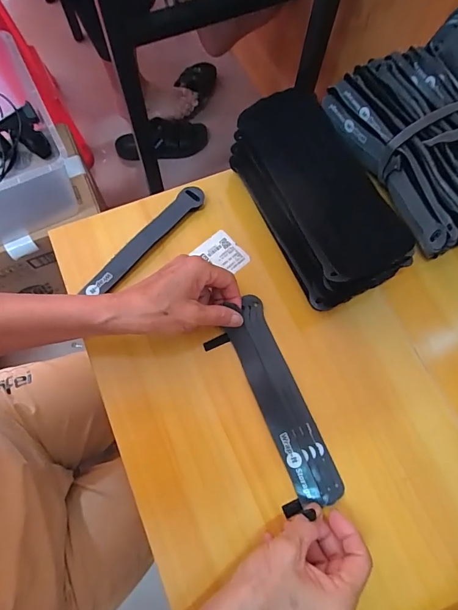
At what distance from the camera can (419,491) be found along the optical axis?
0.328 metres

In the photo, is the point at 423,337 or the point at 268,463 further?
the point at 423,337

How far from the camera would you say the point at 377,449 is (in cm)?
33.9

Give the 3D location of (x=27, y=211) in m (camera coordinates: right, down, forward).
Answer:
(-0.338, -0.157, 0.618)

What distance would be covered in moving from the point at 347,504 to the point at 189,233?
1.001 feet

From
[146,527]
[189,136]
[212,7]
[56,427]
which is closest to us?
[146,527]

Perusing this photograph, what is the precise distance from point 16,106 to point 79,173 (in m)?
0.161

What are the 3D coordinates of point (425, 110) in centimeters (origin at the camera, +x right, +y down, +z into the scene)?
(19.4, -19.2, 36.2)

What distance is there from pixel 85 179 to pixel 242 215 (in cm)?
40.2

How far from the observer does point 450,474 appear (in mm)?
335

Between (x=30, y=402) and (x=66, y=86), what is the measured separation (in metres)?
1.093

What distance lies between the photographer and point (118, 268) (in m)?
0.376

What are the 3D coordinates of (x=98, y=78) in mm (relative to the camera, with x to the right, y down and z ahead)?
(-385, -671, 1086)

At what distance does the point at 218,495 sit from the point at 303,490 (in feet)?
0.244

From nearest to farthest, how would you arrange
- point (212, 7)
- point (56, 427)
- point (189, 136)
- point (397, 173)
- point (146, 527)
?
point (146, 527)
point (397, 173)
point (56, 427)
point (212, 7)
point (189, 136)

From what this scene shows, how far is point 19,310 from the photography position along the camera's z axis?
0.294m

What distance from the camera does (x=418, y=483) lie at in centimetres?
33.1

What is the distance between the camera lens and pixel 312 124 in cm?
35.5

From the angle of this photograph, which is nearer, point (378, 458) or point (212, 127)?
point (378, 458)

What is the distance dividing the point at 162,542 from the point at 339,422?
18.8 cm

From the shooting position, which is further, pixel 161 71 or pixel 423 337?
pixel 161 71

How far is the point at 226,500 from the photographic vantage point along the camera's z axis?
323 millimetres

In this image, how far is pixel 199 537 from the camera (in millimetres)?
312
